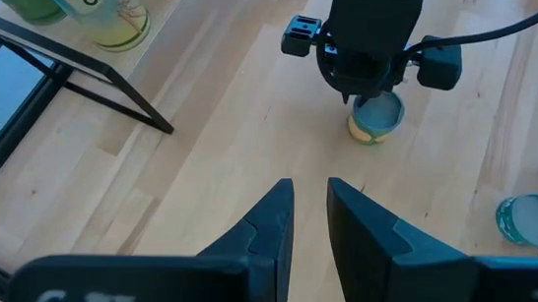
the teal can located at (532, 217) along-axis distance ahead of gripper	9.1 inches
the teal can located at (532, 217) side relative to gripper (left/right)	right
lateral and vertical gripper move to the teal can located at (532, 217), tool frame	11.8 inches right and 6.6 inches down
